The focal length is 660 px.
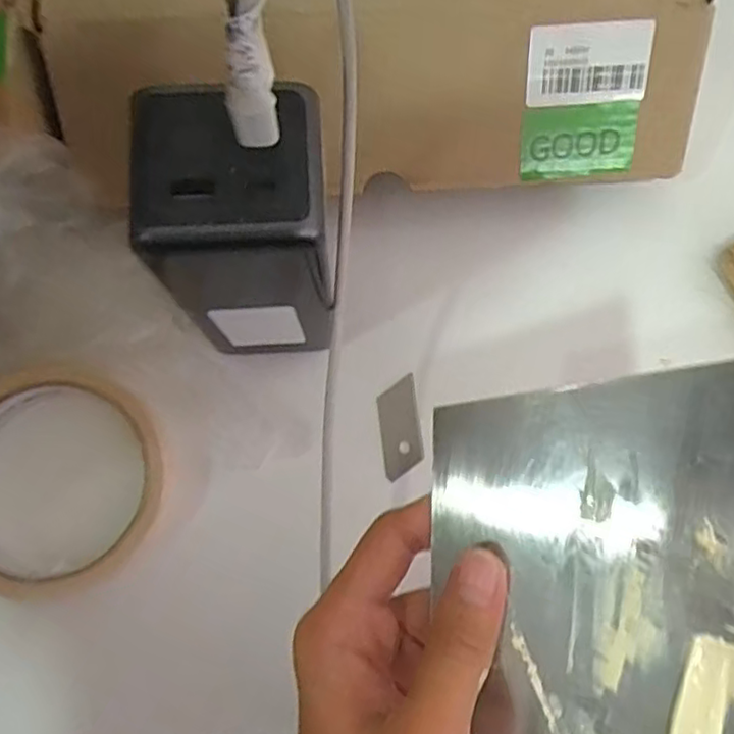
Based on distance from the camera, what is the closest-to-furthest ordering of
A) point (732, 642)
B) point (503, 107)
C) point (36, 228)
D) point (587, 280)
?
point (732, 642)
point (36, 228)
point (503, 107)
point (587, 280)

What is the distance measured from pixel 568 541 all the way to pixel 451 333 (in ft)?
0.427

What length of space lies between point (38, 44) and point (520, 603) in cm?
26.8

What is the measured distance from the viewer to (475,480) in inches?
8.36

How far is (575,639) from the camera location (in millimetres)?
194

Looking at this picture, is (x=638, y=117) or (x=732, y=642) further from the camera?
(x=638, y=117)

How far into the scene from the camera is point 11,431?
0.284 m

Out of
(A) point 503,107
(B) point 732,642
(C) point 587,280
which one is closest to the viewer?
(B) point 732,642

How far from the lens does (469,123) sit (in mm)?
277

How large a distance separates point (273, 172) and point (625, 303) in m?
0.198

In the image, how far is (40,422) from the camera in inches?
11.20

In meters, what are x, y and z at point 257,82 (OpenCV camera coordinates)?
(-0.026, -0.067, 0.155)

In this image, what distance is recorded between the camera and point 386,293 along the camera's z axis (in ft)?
0.979

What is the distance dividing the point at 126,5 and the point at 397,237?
0.158 meters

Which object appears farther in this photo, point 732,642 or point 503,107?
point 503,107

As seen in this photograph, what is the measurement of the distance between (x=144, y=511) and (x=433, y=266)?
0.540ft

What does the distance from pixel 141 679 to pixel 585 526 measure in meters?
0.238

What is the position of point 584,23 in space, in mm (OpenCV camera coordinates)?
(86, -135, 261)

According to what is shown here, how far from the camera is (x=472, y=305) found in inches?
12.14

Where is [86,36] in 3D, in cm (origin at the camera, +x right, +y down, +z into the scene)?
(-11.5, -13.5, 27.1)

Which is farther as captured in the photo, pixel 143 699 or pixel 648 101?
pixel 143 699

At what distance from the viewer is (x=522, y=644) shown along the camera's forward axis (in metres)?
0.202

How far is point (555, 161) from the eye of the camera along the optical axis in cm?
28.8
